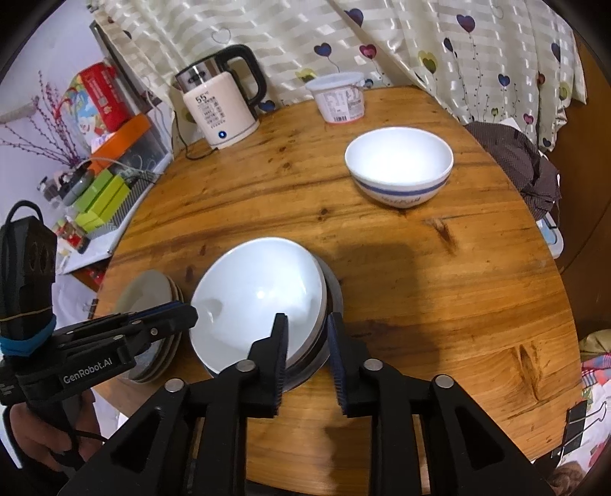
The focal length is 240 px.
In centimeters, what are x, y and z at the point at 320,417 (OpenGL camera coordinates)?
(1.2, -12.4, -15.2)

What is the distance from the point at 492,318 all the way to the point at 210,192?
0.450 meters

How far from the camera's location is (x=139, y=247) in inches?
15.35

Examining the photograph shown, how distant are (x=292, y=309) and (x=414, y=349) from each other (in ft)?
0.331

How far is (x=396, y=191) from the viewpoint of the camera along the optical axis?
7.34 inches

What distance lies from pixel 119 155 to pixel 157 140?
19.3 cm

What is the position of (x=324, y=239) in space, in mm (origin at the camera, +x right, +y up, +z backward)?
(20, 21, -251)

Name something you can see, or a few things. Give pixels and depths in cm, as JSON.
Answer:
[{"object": "shelf", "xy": [124, 216], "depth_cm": 53.4}]

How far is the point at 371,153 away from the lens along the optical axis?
23.7 centimetres

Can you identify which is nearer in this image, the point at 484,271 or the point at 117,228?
the point at 484,271

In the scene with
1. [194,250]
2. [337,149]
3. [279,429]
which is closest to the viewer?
[279,429]

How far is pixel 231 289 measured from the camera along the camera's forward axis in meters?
0.184

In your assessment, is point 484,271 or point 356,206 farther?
point 356,206

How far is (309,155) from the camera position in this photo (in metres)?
0.360

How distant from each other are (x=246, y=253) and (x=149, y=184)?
0.675 meters

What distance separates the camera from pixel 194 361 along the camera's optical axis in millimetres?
214

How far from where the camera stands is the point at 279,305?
0.173 meters

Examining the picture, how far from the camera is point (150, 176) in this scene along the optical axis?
61.9 cm
